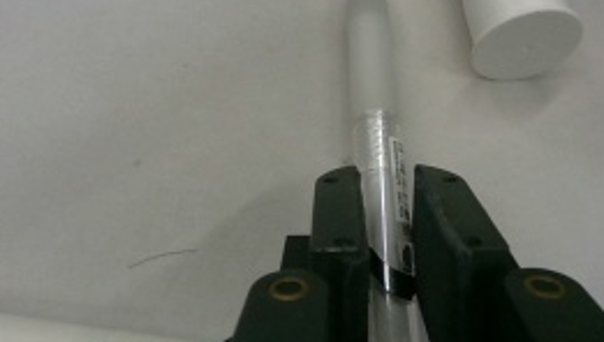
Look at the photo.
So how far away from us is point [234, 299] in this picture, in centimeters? 11.1 cm
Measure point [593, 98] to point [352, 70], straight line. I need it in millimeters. 67 mm
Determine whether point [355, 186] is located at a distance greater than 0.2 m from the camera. no
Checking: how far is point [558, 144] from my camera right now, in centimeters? 12.6 cm
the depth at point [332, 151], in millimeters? 124 mm
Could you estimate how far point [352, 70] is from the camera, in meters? 0.130 m
